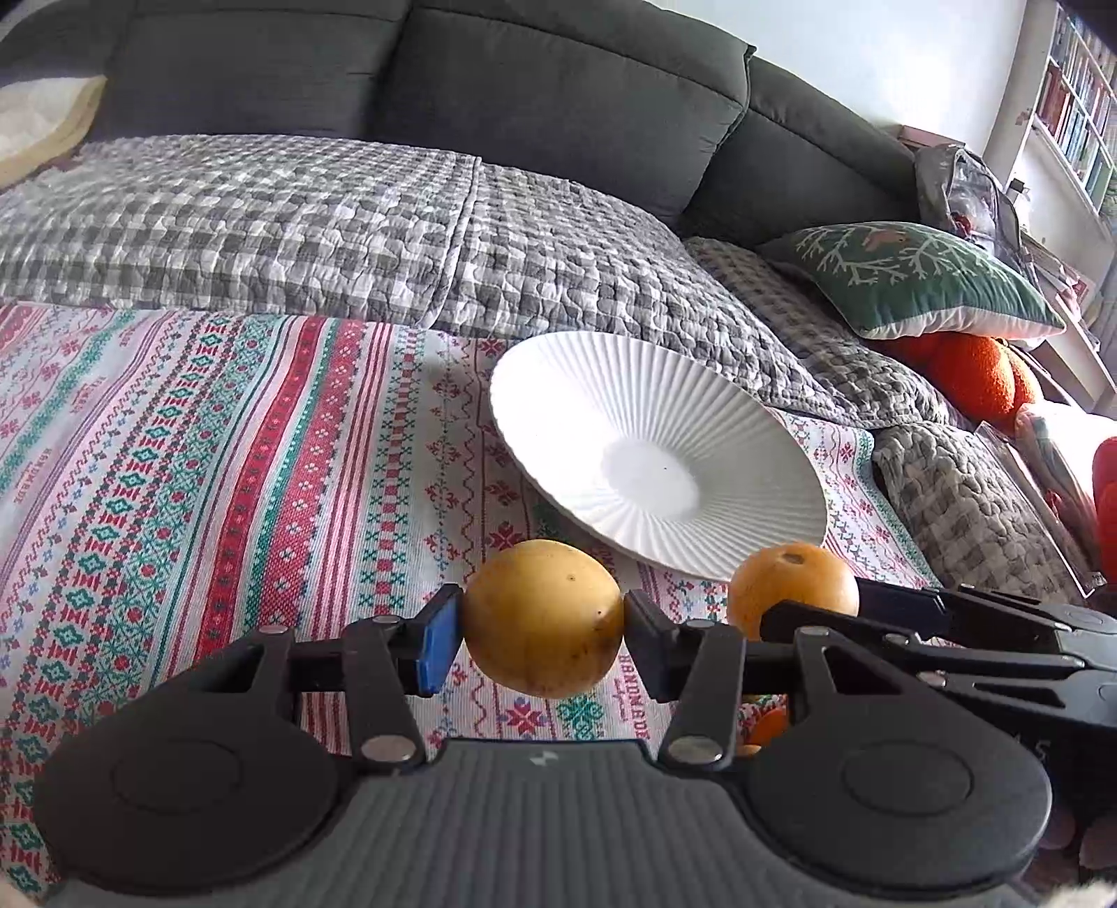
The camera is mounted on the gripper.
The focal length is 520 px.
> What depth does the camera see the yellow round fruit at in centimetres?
In this image, the depth of the yellow round fruit is roughly 12.9 cm.
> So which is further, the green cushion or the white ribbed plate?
Seen from the camera, of the green cushion and the white ribbed plate the further one is the green cushion.
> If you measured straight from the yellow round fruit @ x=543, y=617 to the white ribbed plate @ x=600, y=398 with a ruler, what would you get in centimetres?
The yellow round fruit and the white ribbed plate are 22.4 cm apart.
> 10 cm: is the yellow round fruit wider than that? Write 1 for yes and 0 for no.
0
